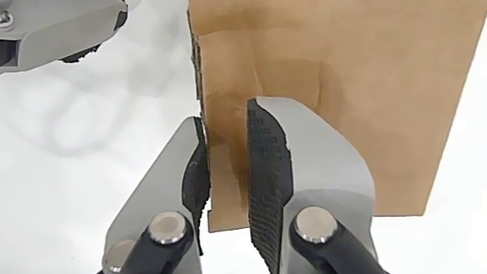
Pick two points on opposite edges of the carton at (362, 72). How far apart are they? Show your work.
Actual span ≈ 8.1 cm
Edge pixels: (197, 86), (470, 64)
Apparent span = sqrt((470 - 197)^2 + (86 - 64)^2) = 274 px
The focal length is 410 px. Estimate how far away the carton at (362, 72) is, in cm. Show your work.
Depth = focal length * actual span / apparent span = 410 * 8.1 / 274 = 12.1 cm
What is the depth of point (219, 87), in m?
0.121
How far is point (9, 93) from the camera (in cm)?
22.6
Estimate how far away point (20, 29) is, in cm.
12.5
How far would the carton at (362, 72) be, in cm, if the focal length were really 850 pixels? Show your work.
Depth = focal length * actual span / apparent span = 850 * 8.1 / 274 = 25.1 cm
